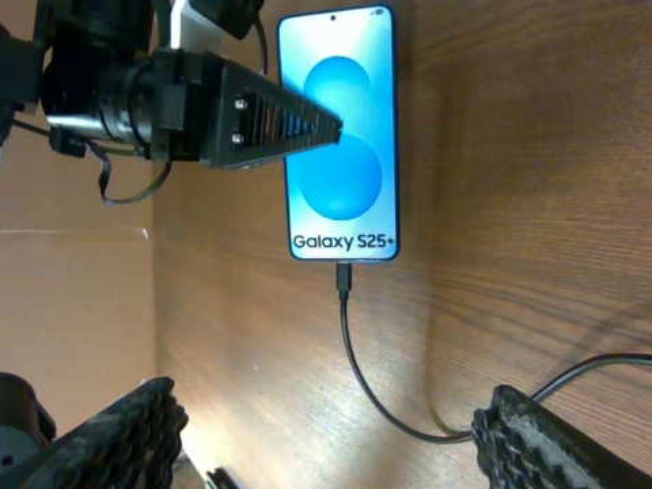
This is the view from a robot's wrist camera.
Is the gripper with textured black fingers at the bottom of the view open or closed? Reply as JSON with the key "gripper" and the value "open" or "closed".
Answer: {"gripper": "open"}
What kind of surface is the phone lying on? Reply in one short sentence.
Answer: The phone is lying on a brown surface with a wood grain.
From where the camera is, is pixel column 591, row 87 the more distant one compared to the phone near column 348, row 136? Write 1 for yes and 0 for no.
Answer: 0
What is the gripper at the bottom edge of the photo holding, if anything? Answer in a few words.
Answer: Nothing
